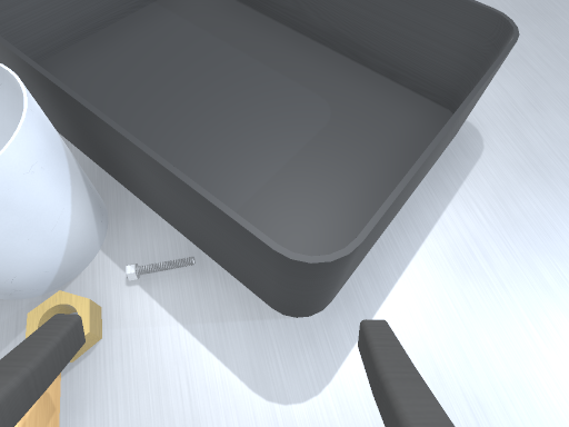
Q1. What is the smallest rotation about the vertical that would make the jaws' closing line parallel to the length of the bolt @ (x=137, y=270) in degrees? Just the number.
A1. 13

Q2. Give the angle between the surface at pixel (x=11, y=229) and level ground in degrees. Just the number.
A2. 89

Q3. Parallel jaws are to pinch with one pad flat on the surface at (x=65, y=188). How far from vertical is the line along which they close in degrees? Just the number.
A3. 89

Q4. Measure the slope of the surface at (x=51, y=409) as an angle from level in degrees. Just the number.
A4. 90

